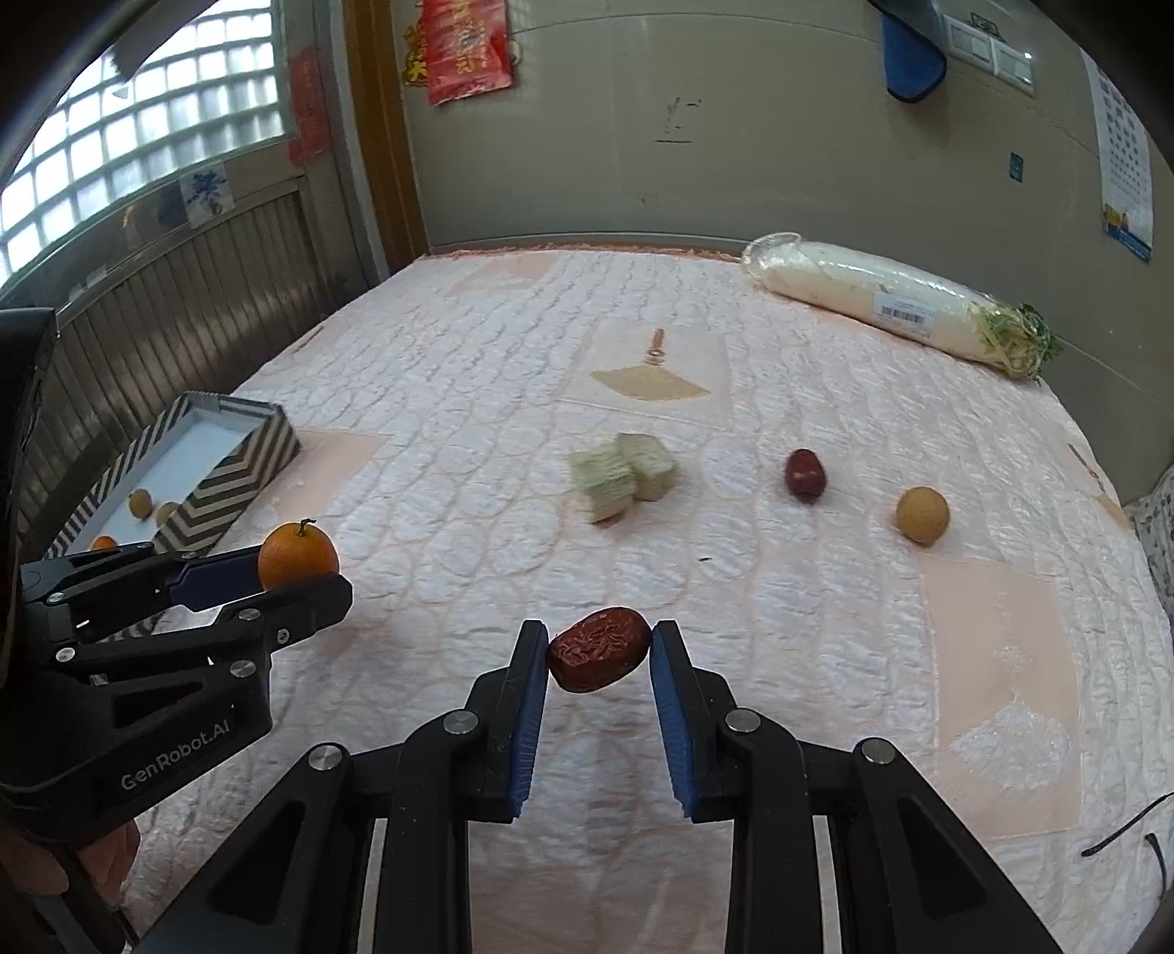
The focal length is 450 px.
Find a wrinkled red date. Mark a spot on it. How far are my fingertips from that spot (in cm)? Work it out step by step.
Where the fingertips would meet: at (593, 646), depth ~ 12.9 cm
Wrinkled red date: at (605, 643), depth ~ 11.5 cm
Ahead = object depth - fingertip depth = 11.5 - 12.9 = -1.4 cm
Right of the fingertips ~ 0.3 cm
Down from the fingertips ~ -0.5 cm
Straight-line distance = sqrt(ahead**2 + right**2 + down**2) = sqrt((-1.4)**2 + 0.3**2 + (-0.5)**2) = 1.5 cm
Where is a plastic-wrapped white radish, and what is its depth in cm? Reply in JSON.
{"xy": [939, 312], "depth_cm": 27.8}
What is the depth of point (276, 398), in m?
0.32
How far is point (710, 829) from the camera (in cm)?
11.2
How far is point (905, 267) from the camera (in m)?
0.29
